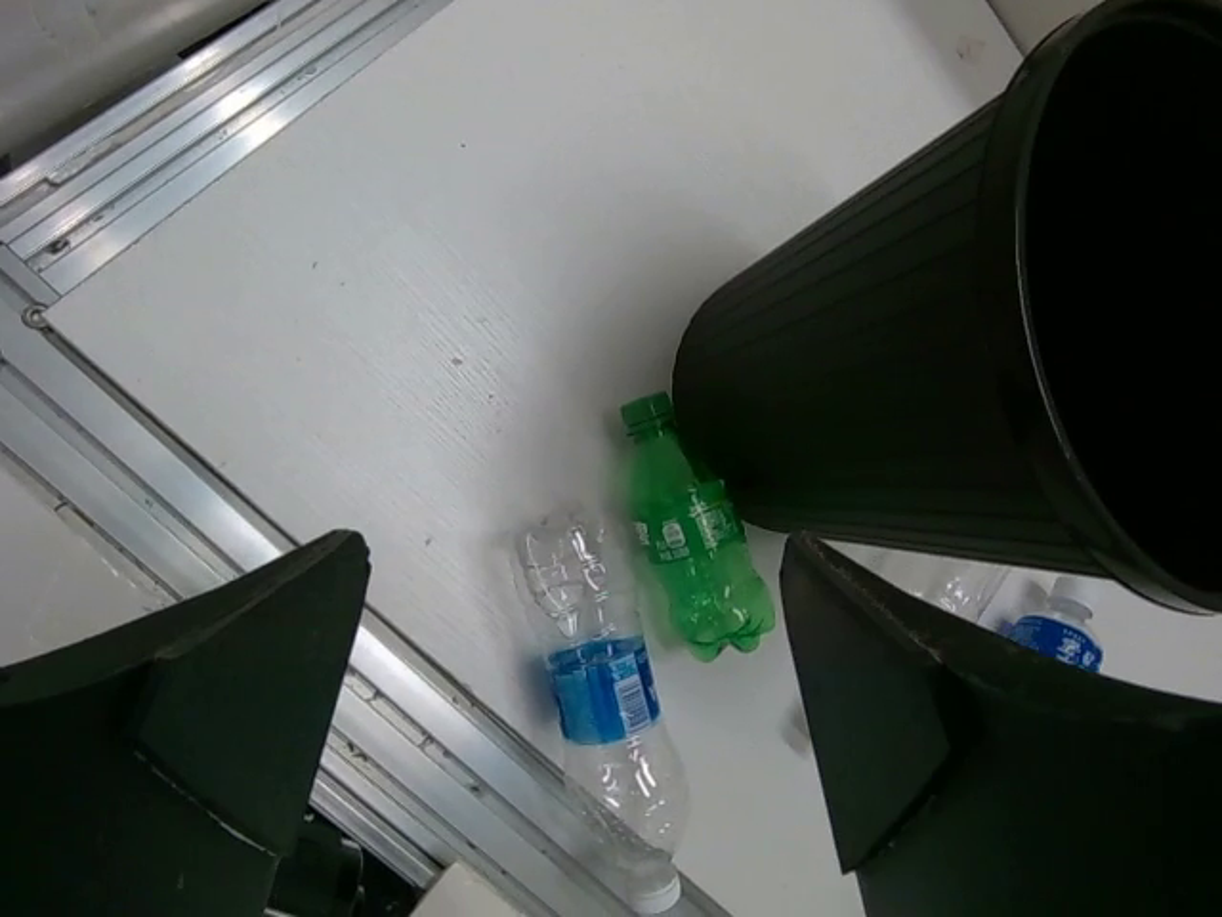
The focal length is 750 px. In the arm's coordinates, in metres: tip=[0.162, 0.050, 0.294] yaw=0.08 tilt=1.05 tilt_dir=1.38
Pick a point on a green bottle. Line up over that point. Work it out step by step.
Green bottle: pixel (690, 530)
Going straight down, the gripper lands at: (371, 544)
Offset right in the image: about 0.164 m
Offset up in the image: about 0.008 m
Image right, in the arm's axes = (cos(yaw), sin(yaw)) = (cos(0.08), sin(0.08)) = (0.997, 0.080)
Image up, in the arm's axes = (-sin(yaw), cos(yaw)) = (-0.080, 0.997)
Move = offset right * image right + offset up * image up = 0.164 * (0.997, 0.080) + 0.008 * (-0.080, 0.997) = (0.163, 0.021) m
New position = tip + move = (0.162, 0.050) + (0.163, 0.021) = (0.325, 0.071) m
Length of the move = sqrt(0.163^2 + 0.021^2) = 0.164 m
Lined up already (within 0.02 m)? 0.164 >= 0.02, so no
